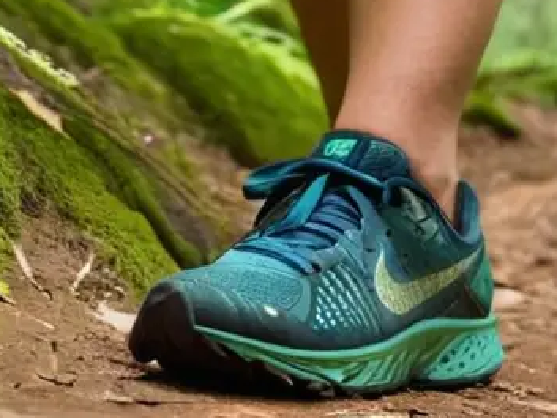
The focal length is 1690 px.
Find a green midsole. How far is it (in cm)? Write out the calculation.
Location: (387, 357)
Edge pixels: (204, 335), (500, 354)
Size in pixels = √((500 - 204)² + (354 - 335)²) = 297 px
Real size ≈ 20.4 cm
Depth = focal length · real size / size in pixels = 1690 · 20.4 / 297 = 116.1 cm
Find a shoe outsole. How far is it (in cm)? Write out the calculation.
Location: (302, 366)
Edge pixels: (128, 344), (497, 369)
Size in pixels = √((497 - 128)² + (369 - 344)²) = 370 px
Real size ≈ 22.6 cm
Depth = focal length · real size / size in pixels = 1690 · 22.6 / 370 = 103.2 cm
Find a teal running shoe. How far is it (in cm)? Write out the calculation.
Location: (336, 283)
Edge pixels: (138, 317), (485, 257)
Size in pixels = √((485 - 138)² + (317 - 257)²) = 352 px
Real size ≈ 23.4 cm
Depth = focal length · real size / size in pixels = 1690 · 23.4 / 352 = 112.3 cm
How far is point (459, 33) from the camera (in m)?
1.209
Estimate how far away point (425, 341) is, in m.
1.171
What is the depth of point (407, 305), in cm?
115.4
